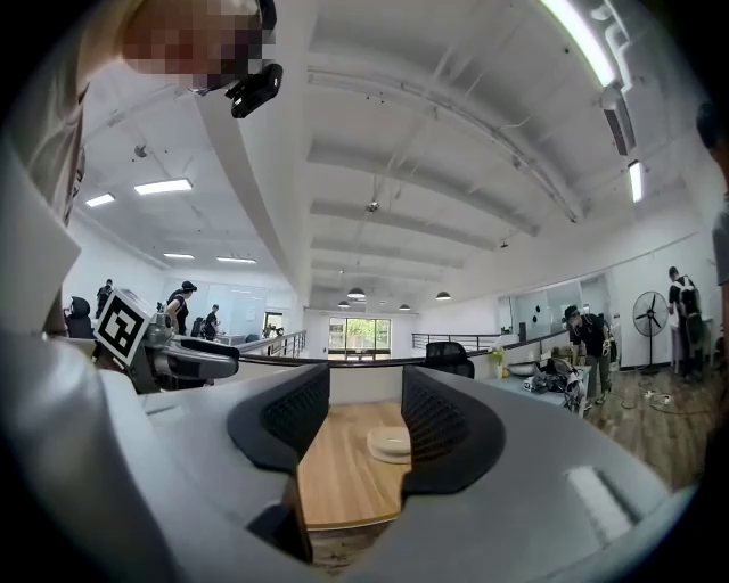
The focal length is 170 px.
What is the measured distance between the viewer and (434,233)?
4.325 m

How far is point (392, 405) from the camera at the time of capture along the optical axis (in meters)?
0.978

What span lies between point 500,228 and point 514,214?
0.746 m

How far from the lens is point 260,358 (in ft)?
3.310

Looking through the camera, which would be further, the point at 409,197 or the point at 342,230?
the point at 342,230

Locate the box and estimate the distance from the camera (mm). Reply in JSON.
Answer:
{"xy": [390, 443], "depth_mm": 528}

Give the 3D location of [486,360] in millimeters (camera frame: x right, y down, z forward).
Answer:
(1204, 731, 1391)

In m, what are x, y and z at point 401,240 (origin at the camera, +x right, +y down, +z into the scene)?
(1.142, -1.351, 5.014)

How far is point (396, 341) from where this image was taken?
19.491 ft

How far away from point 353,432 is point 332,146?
10.361 feet

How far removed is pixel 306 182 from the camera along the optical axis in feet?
9.467

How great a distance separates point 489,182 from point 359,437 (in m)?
3.960

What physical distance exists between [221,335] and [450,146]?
21.732ft

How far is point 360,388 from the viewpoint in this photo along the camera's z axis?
1.055 m

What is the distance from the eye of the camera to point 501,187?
8.208ft

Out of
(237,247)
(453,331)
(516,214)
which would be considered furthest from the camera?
(453,331)

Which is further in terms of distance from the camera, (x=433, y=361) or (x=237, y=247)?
(x=237, y=247)

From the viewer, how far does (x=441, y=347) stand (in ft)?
3.815
